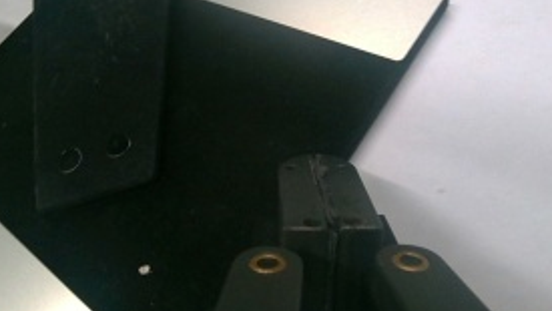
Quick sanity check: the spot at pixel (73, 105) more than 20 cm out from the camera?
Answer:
No
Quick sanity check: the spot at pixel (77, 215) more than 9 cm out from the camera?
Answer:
Yes
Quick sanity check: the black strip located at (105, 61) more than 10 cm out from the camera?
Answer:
Yes
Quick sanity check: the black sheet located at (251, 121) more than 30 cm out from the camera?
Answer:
No
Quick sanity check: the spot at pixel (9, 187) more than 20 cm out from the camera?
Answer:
No
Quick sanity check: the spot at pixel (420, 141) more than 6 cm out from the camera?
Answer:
Yes
